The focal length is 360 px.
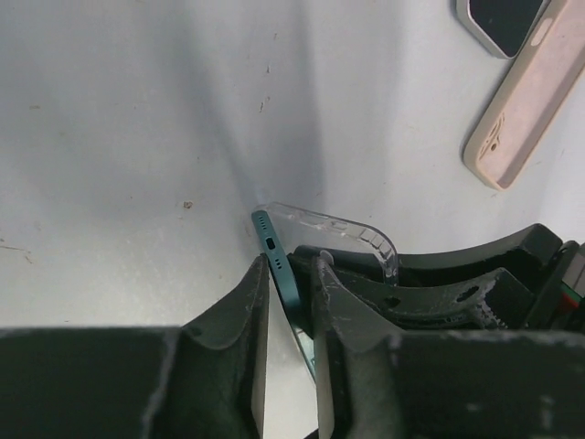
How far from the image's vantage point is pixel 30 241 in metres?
0.14

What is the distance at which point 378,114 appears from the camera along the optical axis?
20.5 centimetres

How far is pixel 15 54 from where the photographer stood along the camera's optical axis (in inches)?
4.54

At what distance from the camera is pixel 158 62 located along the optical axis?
0.14 metres

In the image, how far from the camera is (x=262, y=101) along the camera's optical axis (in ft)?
0.54

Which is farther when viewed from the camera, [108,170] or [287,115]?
[287,115]

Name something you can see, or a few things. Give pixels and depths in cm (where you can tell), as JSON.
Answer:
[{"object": "clear phone case", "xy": [358, 234]}, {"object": "beige phone case", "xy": [521, 110], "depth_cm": 27.4}, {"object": "teal phone", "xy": [275, 261], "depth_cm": 16.3}]

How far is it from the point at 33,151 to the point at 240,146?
3.19 inches

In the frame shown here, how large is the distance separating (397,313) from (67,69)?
147 millimetres

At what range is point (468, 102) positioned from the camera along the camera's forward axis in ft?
0.79

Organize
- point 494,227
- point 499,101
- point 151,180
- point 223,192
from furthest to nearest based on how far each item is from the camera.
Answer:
point 494,227, point 499,101, point 223,192, point 151,180

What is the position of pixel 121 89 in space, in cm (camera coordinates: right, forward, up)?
(-6.6, 13.4, 5.0)

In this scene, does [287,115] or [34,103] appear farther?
[287,115]

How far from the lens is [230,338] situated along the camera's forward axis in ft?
0.23

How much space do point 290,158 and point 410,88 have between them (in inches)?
3.44

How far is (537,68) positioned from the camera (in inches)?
10.27

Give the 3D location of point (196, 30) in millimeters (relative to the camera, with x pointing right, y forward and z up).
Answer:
(-39, 139, 75)

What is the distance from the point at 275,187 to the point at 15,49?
115 millimetres
